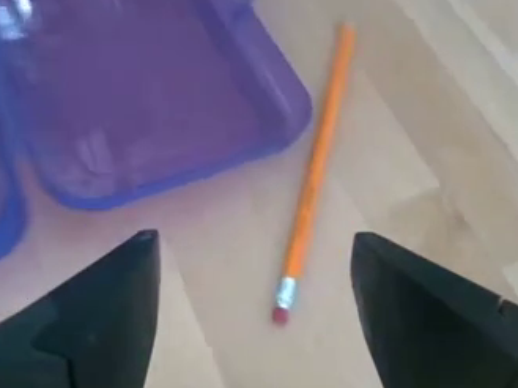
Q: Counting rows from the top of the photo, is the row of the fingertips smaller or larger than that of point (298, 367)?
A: Smaller.
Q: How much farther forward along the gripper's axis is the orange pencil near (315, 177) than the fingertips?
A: About 5.6 inches.
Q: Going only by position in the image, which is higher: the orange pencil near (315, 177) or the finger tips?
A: The orange pencil near (315, 177).
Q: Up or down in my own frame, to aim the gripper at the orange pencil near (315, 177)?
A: Down.
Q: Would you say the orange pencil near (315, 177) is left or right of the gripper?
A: Right.
